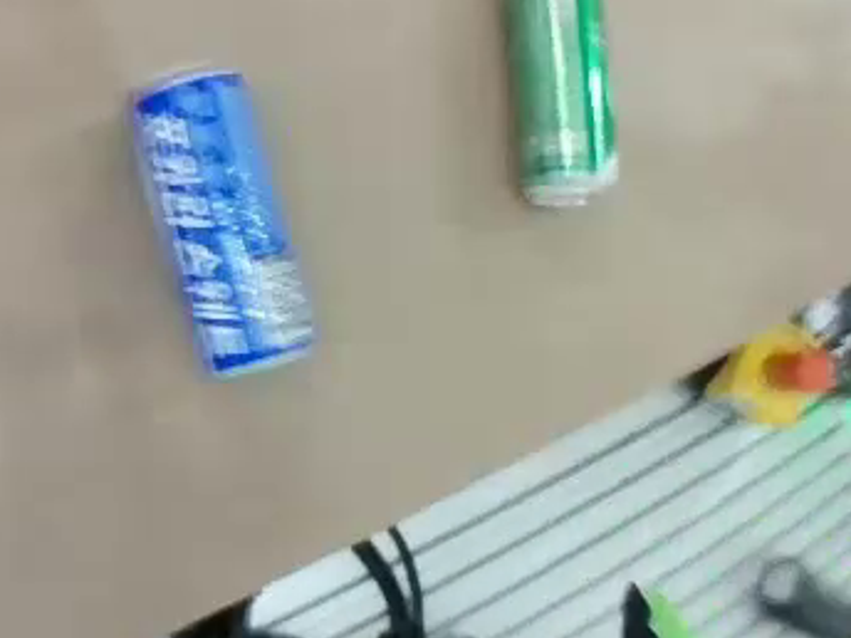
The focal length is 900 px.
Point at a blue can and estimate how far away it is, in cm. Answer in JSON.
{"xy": [199, 149], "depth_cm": 36.8}
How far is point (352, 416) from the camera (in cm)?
44.5
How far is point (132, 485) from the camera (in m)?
0.417
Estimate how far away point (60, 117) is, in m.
0.399
